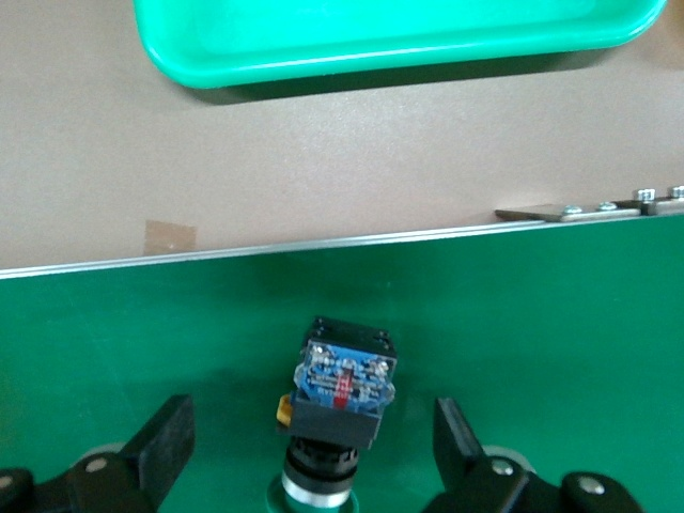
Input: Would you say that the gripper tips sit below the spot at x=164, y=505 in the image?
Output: no
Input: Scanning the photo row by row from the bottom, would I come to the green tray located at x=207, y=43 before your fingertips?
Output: no
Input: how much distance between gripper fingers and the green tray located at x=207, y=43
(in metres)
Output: 0.191 metres
